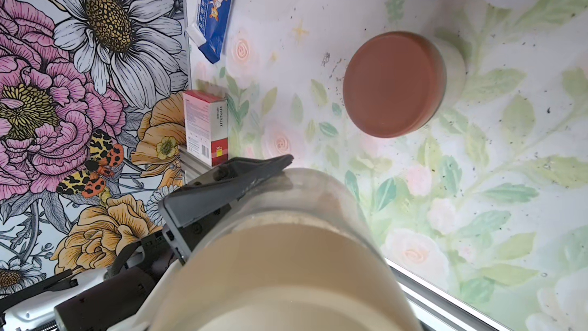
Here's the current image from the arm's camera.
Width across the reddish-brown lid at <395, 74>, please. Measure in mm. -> 82
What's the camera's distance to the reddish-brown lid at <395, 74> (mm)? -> 223
